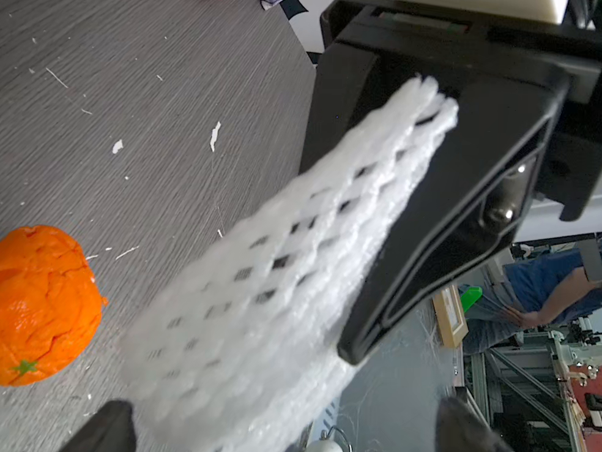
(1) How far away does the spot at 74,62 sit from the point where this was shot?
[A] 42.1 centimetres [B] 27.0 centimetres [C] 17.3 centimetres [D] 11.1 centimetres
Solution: [B]
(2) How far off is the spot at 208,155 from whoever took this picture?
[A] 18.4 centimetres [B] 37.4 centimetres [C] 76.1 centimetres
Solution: [B]
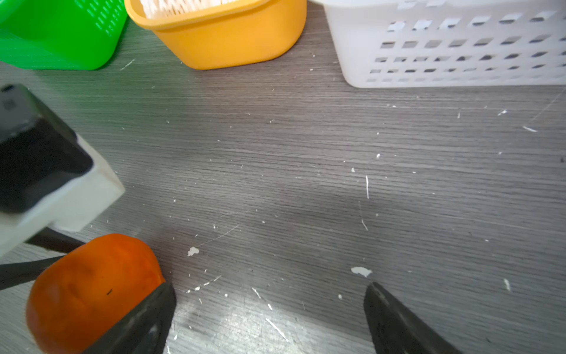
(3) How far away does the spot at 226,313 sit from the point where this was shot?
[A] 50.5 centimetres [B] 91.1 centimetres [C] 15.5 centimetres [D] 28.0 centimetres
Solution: [C]
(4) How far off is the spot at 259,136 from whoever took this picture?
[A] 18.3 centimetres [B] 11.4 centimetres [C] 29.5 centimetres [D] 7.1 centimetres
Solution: [A]
